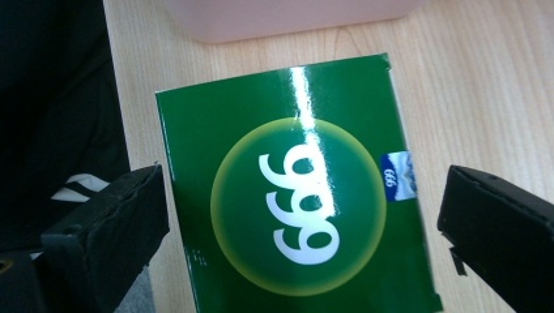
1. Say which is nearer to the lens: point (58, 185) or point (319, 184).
point (319, 184)
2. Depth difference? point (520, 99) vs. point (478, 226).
104mm
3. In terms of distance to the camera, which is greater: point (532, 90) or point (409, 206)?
point (532, 90)
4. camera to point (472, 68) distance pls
174mm
